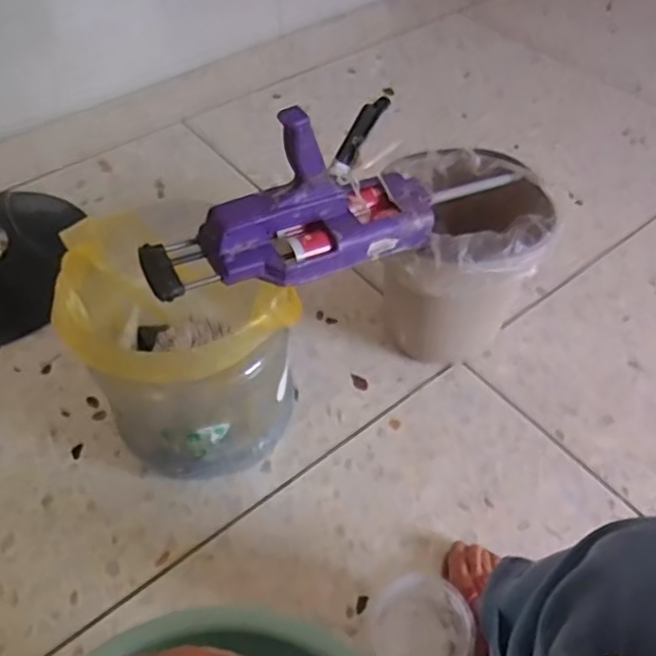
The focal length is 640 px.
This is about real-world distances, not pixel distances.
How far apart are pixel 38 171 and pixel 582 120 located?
1.214 meters

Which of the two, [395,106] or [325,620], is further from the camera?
[395,106]

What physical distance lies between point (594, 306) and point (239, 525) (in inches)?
27.40

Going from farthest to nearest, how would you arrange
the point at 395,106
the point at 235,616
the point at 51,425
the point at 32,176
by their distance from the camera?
1. the point at 395,106
2. the point at 32,176
3. the point at 51,425
4. the point at 235,616

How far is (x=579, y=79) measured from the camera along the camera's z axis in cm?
160.6

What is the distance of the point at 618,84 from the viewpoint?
5.162 feet

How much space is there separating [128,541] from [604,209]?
1.040 metres

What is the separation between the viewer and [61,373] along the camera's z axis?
992 mm

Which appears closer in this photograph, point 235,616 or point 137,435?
point 235,616

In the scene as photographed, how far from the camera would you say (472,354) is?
0.995 m

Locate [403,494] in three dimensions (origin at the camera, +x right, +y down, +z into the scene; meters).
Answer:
(0.102, 0.224, 0.859)

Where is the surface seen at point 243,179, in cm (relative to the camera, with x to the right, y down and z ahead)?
(-17.3, -30.4, 131.1)

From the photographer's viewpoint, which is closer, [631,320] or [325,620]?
[325,620]

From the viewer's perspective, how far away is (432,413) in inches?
37.17

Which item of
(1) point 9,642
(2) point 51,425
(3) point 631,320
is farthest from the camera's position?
(3) point 631,320

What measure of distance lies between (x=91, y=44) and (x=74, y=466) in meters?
1.229

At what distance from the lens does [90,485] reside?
868 millimetres

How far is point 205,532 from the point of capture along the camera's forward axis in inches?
32.46

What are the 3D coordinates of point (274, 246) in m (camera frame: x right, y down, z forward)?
(-0.058, -0.089, 0.692)

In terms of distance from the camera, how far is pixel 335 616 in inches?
29.79

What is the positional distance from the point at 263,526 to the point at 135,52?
1.387 m

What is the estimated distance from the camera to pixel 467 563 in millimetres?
771

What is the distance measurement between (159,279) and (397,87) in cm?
115.0
